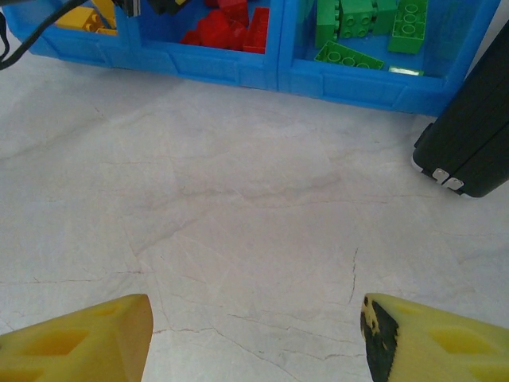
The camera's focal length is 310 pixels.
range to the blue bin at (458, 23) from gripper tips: 0.292 m.
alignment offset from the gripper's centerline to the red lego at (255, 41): Right: 0.002 m, up: 0.070 m.
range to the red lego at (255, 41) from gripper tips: 0.312 m.
